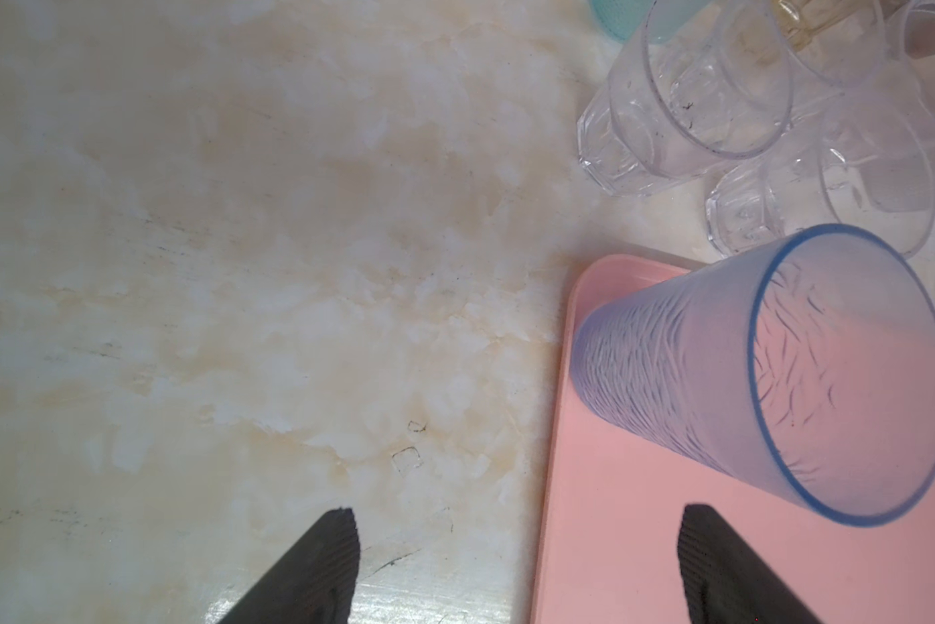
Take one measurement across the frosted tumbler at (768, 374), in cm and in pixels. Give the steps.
Real size ≈ 8.0 cm
Edge pixels: (726, 473), (833, 224)
Size in pixels = √((833 − 726)² + (473 − 224)²) = 271 px
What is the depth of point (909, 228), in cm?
24.0
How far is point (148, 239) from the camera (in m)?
0.205
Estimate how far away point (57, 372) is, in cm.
18.8
